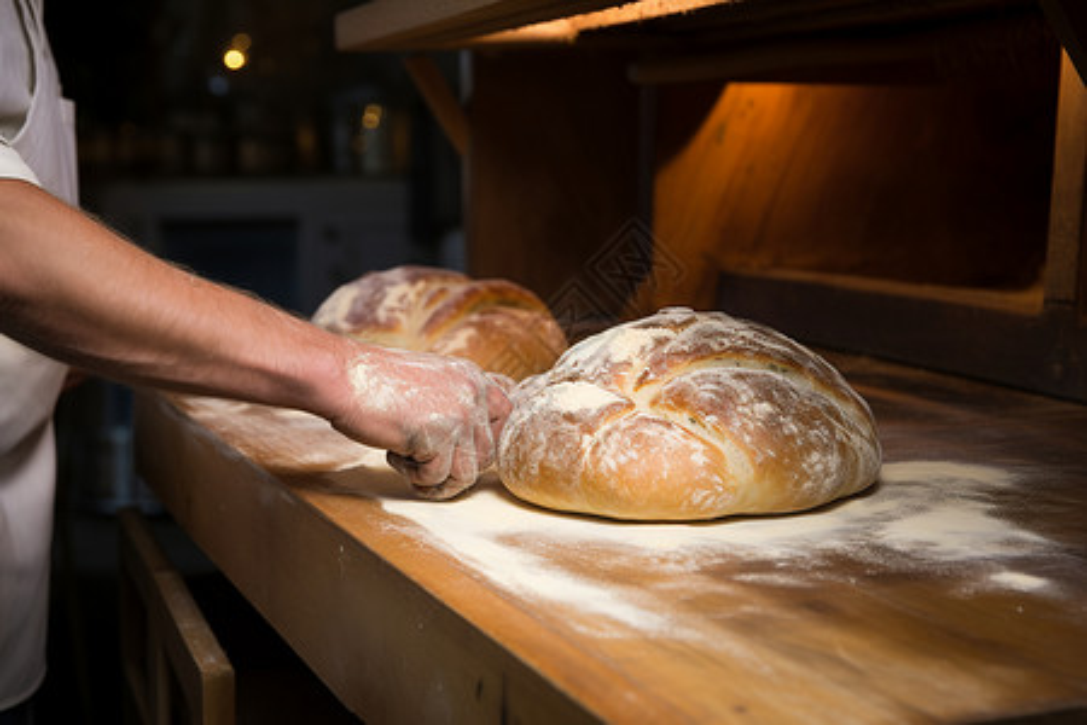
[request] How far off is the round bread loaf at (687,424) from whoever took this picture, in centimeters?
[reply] Roughly 114.8 centimetres
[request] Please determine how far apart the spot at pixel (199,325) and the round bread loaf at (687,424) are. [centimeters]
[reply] Roughly 31.8 centimetres
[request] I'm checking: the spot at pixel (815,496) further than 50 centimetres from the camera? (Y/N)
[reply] Y
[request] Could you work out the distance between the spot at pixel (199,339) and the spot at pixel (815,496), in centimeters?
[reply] Roughly 40.3 centimetres
